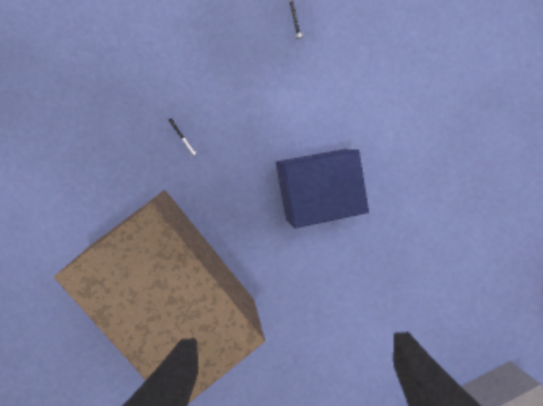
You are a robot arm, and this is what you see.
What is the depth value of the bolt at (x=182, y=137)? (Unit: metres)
0.297m.
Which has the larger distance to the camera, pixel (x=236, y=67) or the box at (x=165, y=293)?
Pixel (x=236, y=67).
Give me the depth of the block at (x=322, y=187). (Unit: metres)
0.279m.
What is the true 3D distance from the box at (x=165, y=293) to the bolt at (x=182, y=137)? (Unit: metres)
0.100m.
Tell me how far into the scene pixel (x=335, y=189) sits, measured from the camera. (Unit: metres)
0.280m.
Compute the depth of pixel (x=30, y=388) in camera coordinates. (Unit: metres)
0.310m.
